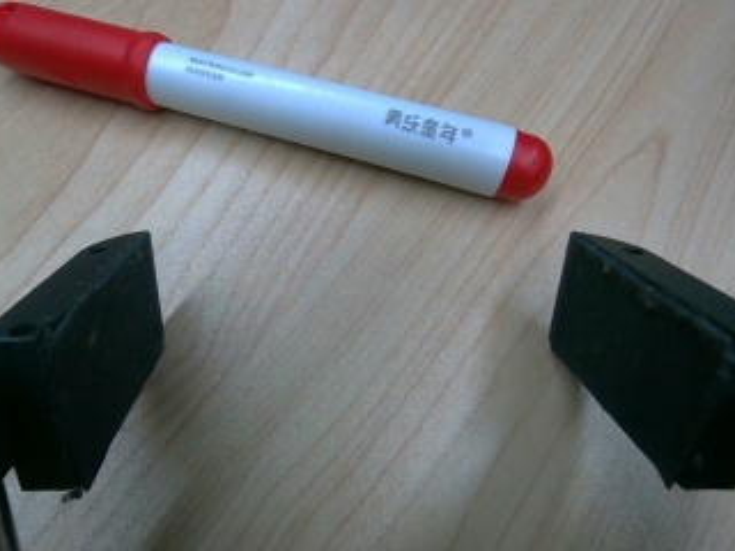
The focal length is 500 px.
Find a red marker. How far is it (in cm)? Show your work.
Location: (458, 150)
Endpoints: (256, 130), (272, 70)
Apparent span = √((272 - 256)² + (130 - 70)²) = 62 px
Real span ≈ 1.3 cm
Depth = focal length · real span / apparent span = 500 · 1.3 / 62 = 10.5 cm
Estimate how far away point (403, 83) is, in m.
0.13
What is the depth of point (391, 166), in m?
0.11
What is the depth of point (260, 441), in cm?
9.3
